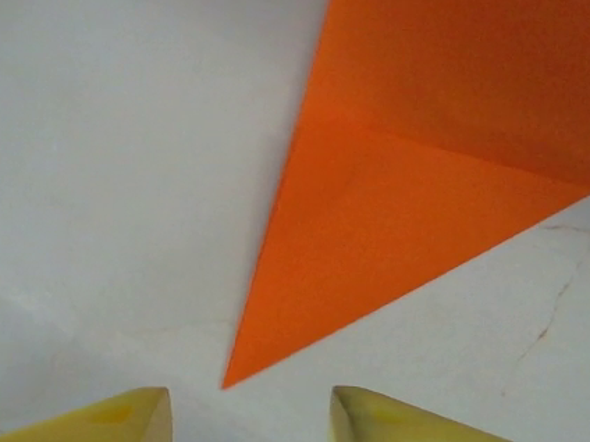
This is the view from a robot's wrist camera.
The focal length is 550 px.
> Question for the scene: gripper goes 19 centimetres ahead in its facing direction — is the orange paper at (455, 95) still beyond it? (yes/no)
no
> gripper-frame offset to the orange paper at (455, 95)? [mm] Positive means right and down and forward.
(+64, -30, +103)
